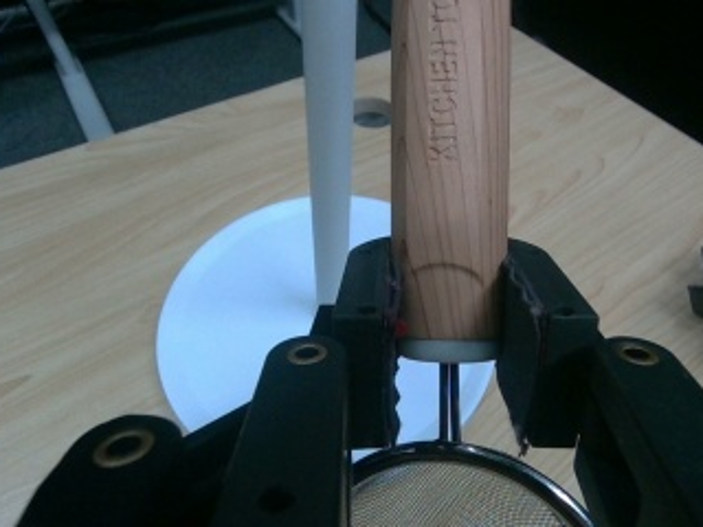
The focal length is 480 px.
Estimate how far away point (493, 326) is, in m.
0.10
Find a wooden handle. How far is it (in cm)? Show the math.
Pixel: (449, 148)
Edge pixels: (392, 170), (506, 170)
Apparent span = 506 - 392 = 114 px
Actual span ≈ 2.4 cm
Distance = focal length · actual span / apparent span = 480 · 2.4 / 114 = 10.1 cm
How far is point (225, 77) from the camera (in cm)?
148.2
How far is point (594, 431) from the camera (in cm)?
7.5
